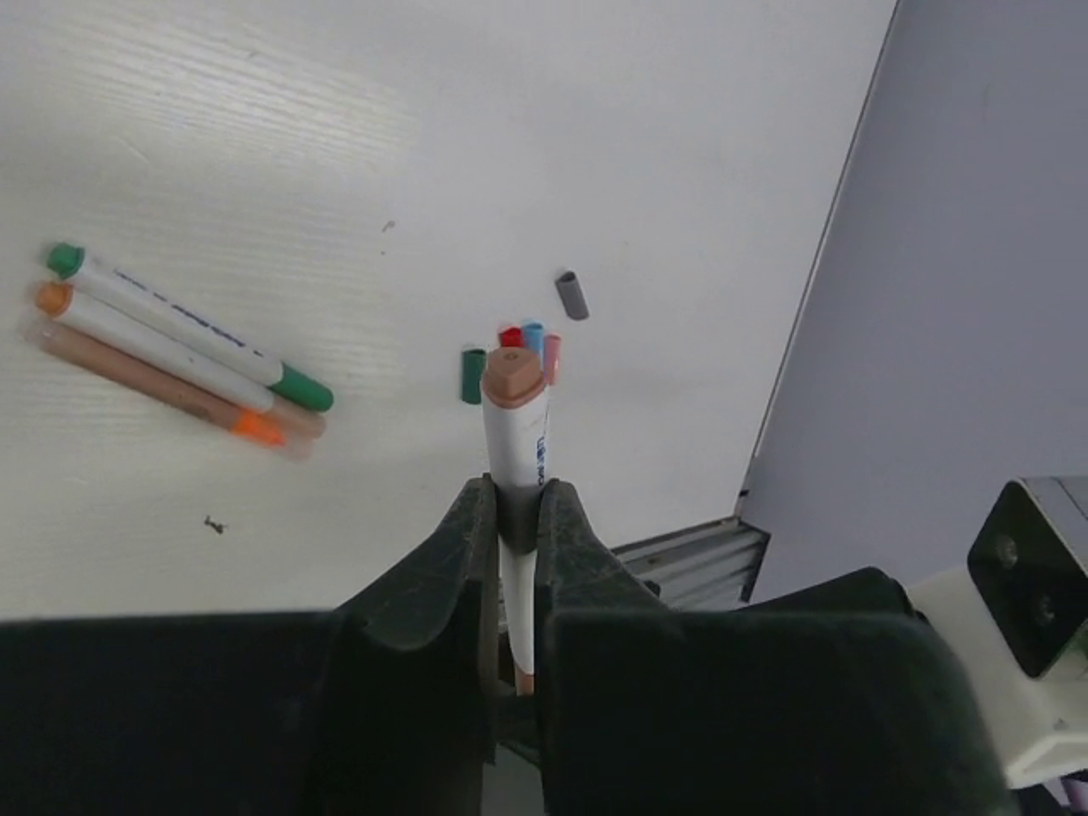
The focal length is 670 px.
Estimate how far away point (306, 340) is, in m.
0.303
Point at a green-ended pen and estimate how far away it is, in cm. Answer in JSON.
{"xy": [89, 272], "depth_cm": 22.7}
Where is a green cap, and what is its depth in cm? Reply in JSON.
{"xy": [296, 386], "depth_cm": 29.6}
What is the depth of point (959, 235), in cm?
60.6
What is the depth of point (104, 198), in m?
0.231
